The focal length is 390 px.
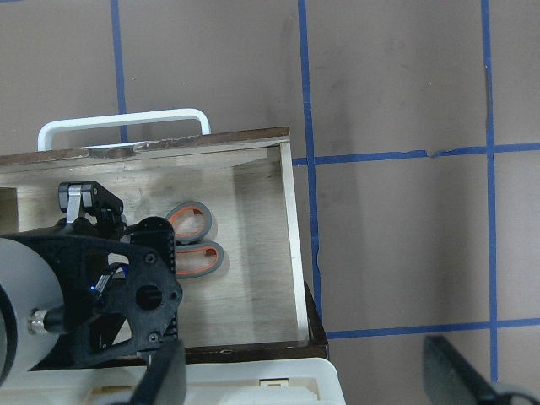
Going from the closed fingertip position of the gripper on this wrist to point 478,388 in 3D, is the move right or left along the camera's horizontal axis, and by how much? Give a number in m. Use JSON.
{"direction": "right", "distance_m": 0.047}

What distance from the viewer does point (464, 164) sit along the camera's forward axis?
1.724ft

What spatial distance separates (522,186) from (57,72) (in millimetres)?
642

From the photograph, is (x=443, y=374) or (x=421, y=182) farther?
(x=421, y=182)

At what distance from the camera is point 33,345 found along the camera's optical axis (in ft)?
0.607

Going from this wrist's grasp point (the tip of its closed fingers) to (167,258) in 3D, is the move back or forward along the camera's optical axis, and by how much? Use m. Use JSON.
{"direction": "forward", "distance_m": 0.091}

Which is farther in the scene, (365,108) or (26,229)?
(365,108)

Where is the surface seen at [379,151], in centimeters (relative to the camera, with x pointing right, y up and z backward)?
(14.0, 6.5, -52.4)

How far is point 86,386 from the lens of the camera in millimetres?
306

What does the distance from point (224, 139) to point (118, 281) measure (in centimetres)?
17.0

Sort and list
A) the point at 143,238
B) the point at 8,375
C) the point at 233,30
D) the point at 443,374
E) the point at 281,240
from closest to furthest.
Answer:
1. the point at 443,374
2. the point at 8,375
3. the point at 143,238
4. the point at 281,240
5. the point at 233,30

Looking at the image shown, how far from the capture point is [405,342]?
0.542 meters

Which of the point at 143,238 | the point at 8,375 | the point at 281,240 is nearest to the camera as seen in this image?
the point at 8,375

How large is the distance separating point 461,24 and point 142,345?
53.5cm

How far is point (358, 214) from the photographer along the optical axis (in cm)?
52.9

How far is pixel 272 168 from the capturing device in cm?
41.4

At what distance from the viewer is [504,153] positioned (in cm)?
52.5

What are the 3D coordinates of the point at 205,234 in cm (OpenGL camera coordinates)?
(-7.4, -3.6, -41.2)

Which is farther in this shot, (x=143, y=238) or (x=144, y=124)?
(x=144, y=124)

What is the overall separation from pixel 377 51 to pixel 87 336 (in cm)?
47.0

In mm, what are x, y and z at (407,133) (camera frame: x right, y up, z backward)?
(177, 89, -522)

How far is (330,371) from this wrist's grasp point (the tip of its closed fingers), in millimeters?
163

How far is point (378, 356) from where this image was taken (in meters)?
0.543

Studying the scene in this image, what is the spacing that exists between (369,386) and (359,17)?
0.504 m

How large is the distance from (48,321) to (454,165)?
499 mm

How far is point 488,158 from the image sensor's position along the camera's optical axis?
1.723 feet

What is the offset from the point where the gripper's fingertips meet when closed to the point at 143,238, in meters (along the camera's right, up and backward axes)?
(-0.097, 0.035, -0.095)
